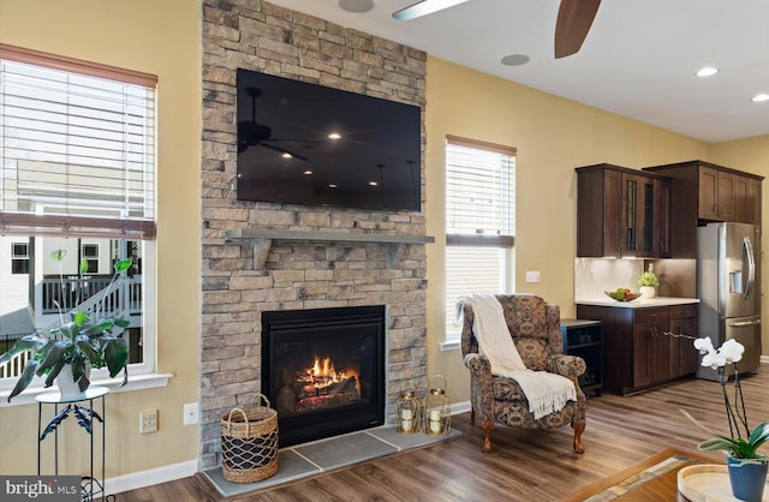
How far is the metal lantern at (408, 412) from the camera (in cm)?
391.2
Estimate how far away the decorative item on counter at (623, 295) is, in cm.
547.5
